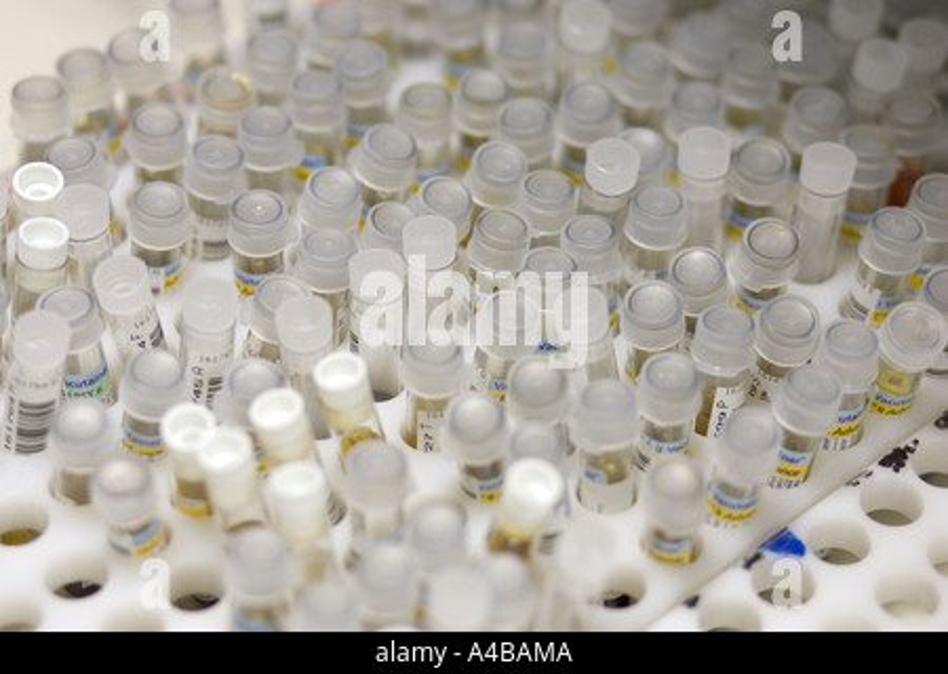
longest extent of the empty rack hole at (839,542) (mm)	13
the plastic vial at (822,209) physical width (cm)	1
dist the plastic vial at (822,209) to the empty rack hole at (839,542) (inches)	3
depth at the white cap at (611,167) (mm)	510
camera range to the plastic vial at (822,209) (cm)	52
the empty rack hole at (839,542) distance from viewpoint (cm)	48
